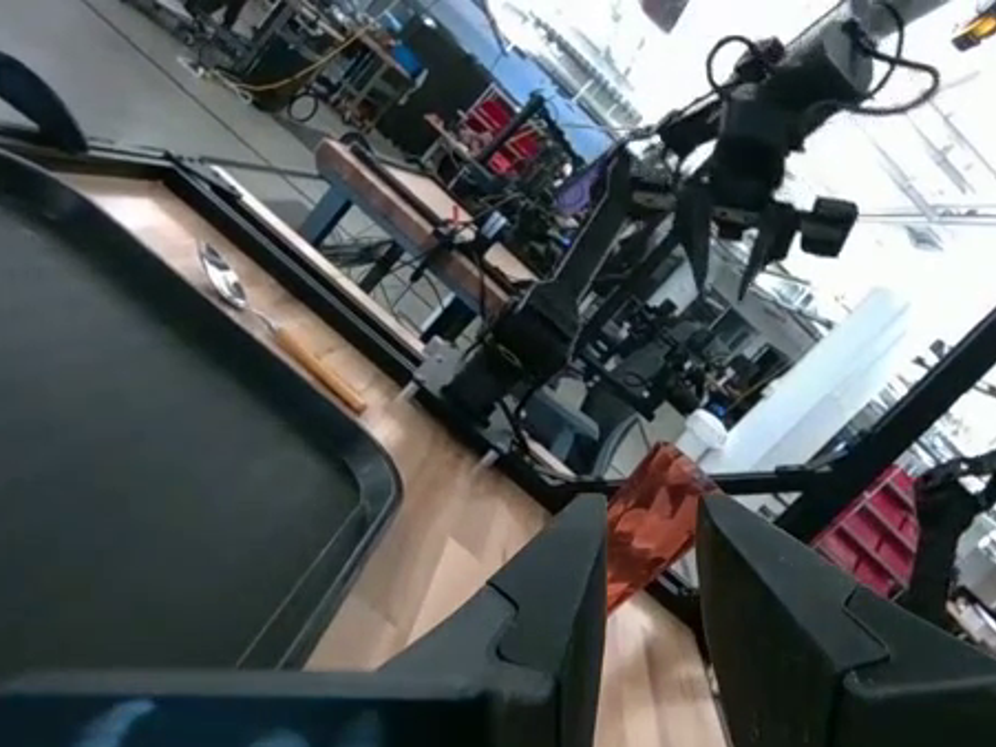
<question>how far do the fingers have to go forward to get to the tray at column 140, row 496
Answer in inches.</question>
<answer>8.6 in</answer>
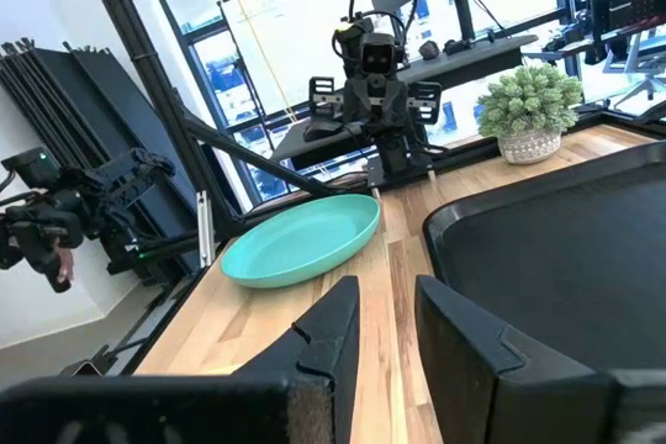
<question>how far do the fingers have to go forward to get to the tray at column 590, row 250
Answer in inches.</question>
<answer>10.3 in</answer>
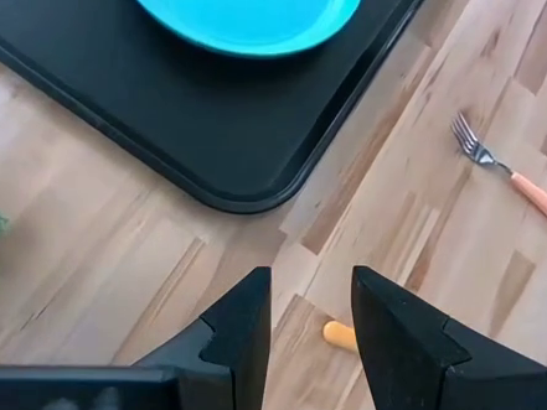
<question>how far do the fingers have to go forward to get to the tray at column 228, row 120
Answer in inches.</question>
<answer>11.2 in</answer>
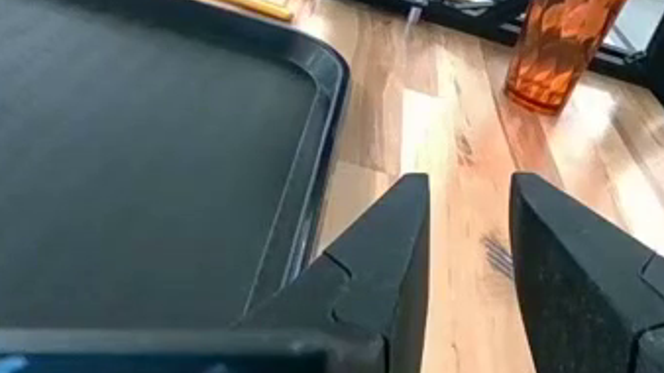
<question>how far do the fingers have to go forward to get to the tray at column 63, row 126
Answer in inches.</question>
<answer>9.5 in</answer>
